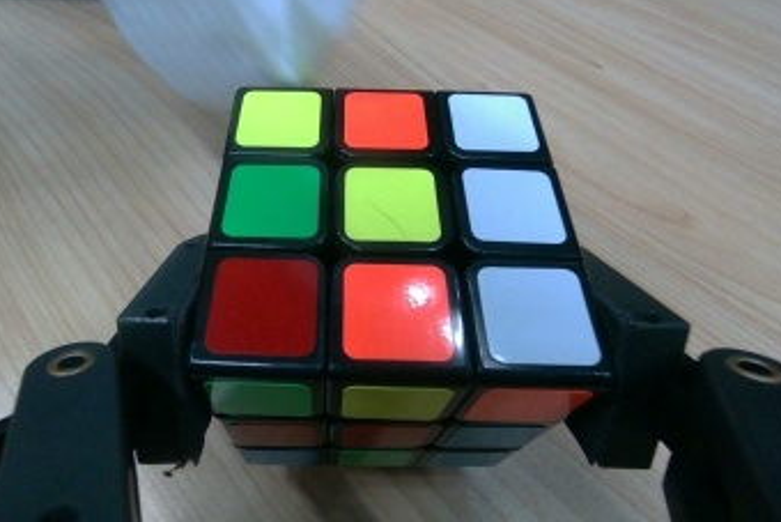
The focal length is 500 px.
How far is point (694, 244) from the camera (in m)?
0.170
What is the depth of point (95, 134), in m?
0.193
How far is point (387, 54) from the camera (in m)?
0.233
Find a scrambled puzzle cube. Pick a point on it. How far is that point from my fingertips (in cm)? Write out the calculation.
Where the fingertips would meet: pixel (364, 274), depth ≈ 11.2 cm
Scrambled puzzle cube: pixel (398, 343), depth ≈ 6.5 cm
Ahead = object depth - fingertip depth = 6.5 - 11.2 = -4.7 cm
Right of the fingertips ≈ 0.1 cm
Down from the fingertips ≈ 0.6 cm
Distance = √(ahead² + right² + down²) = √((-4.7)² + 0.1² + 0.6²) = 4.7 cm
